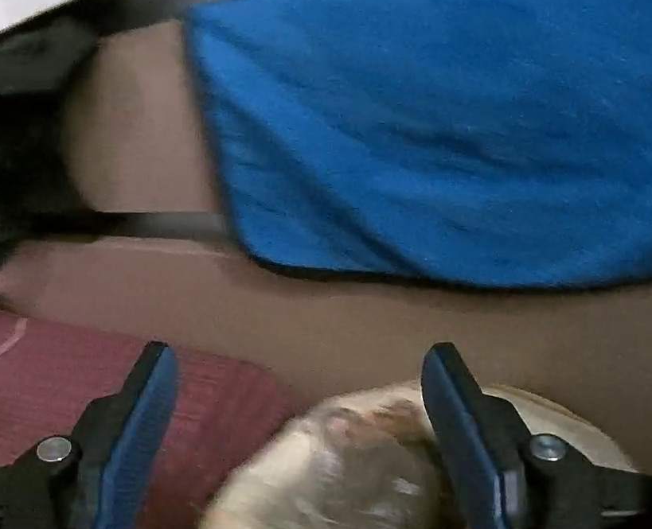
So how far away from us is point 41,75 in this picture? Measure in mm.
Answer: 224 mm
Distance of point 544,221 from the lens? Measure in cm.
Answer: 22.9 cm
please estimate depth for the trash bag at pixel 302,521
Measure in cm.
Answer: 25.1 cm
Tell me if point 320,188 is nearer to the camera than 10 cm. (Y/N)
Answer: N
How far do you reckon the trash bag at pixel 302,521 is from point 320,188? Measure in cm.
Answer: 18.7 cm
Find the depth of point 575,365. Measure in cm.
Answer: 27.9 cm
